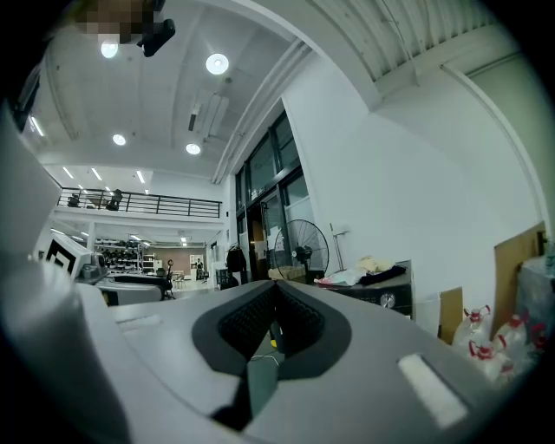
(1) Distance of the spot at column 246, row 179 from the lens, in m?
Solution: ~4.30 metres
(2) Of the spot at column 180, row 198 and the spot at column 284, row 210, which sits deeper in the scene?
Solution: the spot at column 180, row 198
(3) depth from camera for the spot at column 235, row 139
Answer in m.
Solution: ~3.85 metres
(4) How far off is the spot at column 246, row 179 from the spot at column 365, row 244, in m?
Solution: ~4.00 metres
